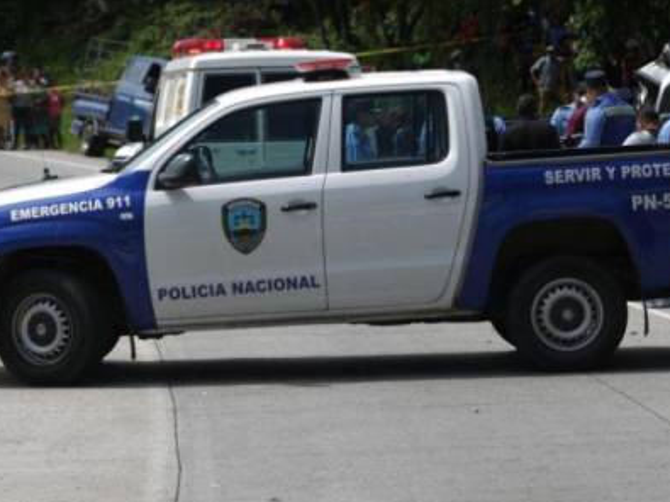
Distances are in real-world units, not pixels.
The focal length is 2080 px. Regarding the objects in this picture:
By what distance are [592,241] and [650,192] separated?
50cm

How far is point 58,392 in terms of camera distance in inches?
533

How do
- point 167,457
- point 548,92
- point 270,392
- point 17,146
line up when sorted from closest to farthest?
point 167,457, point 270,392, point 548,92, point 17,146

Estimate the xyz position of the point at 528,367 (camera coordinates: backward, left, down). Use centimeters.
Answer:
(-1392, -128, 77)

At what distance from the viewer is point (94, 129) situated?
39.4 meters

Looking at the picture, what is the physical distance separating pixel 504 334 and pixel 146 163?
263 centimetres

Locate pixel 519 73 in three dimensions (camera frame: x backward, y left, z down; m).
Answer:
(-38.06, -3.37, -3.24)

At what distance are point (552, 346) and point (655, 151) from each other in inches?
58.0

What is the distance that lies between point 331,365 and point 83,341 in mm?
1932

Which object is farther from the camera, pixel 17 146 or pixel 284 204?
pixel 17 146

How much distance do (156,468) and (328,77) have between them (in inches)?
163

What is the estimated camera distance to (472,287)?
1364 cm

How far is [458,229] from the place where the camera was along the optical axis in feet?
44.4

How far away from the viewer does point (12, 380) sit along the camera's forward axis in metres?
14.3

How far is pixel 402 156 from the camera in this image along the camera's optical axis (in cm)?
1363

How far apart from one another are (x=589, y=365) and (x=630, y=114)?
5.52 m

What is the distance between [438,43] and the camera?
41991 millimetres

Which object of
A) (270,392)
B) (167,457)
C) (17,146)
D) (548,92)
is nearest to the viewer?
(167,457)

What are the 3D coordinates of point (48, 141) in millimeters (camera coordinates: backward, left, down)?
(-42717, 5907, -2253)

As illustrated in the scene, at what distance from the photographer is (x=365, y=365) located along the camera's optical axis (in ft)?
47.9

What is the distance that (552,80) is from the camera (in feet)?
109

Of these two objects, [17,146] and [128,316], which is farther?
[17,146]

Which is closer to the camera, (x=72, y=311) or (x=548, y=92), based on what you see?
(x=72, y=311)
